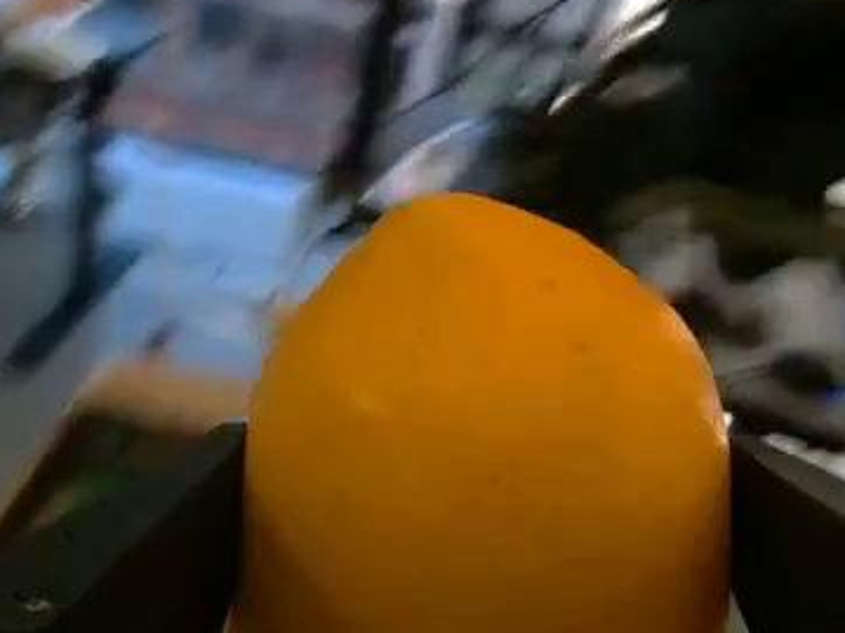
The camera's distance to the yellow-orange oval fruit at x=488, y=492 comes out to 8.2 cm.
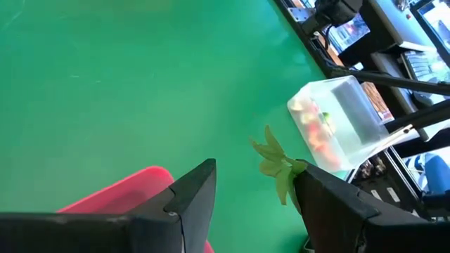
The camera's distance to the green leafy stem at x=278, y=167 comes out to 11.1 cm.
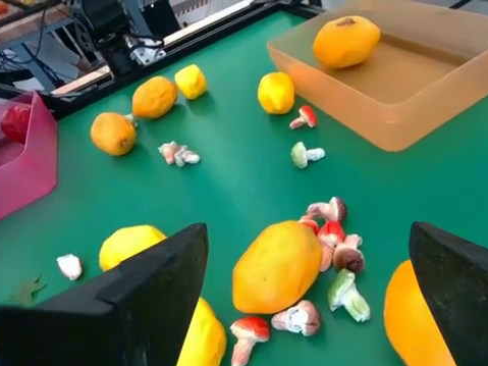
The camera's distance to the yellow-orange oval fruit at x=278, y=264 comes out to 23.6 cm.
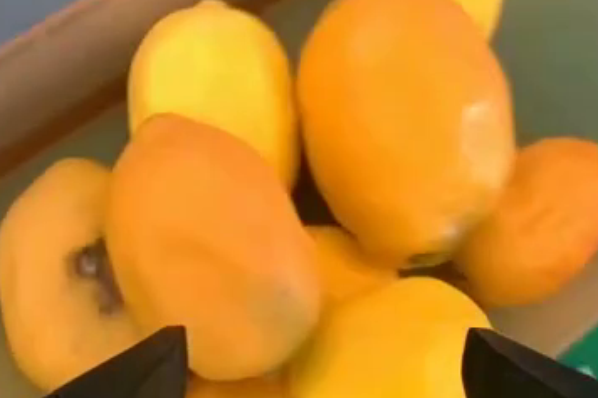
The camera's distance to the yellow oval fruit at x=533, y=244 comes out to 20.0 cm.
